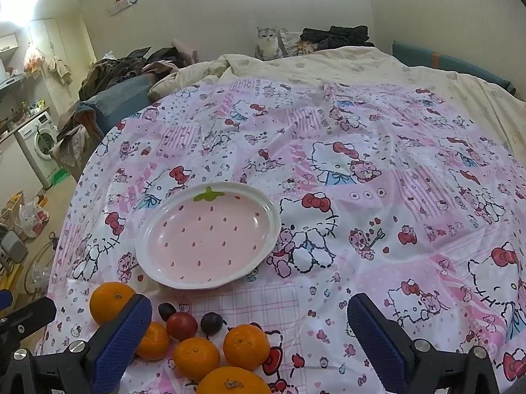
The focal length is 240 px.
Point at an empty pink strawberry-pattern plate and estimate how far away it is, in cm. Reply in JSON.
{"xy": [151, 265], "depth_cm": 28.3}
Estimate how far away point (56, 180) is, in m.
1.988
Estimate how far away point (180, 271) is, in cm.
29.3
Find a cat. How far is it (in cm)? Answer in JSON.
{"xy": [267, 42], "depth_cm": 105.8}
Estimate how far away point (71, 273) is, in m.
0.290
